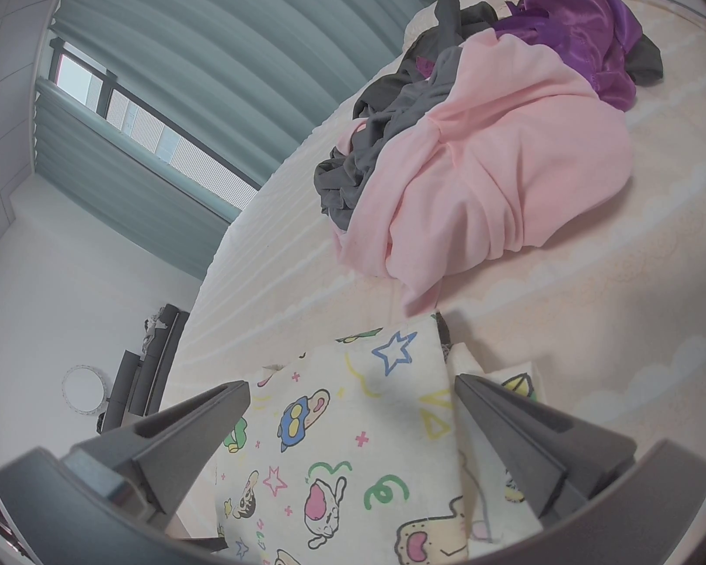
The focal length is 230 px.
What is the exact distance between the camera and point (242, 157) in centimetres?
135.7

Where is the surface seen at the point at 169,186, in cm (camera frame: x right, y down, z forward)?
(-149.6, -76.9, 141.8)

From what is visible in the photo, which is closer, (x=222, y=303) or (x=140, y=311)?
(x=222, y=303)

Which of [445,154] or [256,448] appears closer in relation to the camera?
[445,154]

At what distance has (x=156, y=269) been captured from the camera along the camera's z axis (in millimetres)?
1992

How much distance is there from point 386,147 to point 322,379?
160 millimetres

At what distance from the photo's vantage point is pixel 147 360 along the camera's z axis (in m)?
1.648

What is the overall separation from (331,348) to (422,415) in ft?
0.252

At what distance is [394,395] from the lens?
0.102m

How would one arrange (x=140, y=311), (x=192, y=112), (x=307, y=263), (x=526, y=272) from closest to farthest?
(x=526, y=272) → (x=307, y=263) → (x=192, y=112) → (x=140, y=311)

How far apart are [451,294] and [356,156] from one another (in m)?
0.145

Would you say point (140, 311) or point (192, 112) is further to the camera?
point (140, 311)

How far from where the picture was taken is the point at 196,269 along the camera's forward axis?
2250 millimetres

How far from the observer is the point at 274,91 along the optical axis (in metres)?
1.007

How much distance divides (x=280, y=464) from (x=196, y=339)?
0.681m

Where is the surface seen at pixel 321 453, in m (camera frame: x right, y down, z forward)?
(-0.017, 0.098, 0.111)

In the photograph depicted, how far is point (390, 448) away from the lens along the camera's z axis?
0.289 feet

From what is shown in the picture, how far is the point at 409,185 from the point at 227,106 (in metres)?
1.600

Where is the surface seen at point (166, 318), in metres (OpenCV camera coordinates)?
(-1.960, 0.401, 1.942)

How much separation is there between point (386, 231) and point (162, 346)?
2657mm

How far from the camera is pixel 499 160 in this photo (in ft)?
0.290

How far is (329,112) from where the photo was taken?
113.3 centimetres

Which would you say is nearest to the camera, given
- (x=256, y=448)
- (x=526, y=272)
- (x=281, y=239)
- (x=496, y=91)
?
(x=496, y=91)
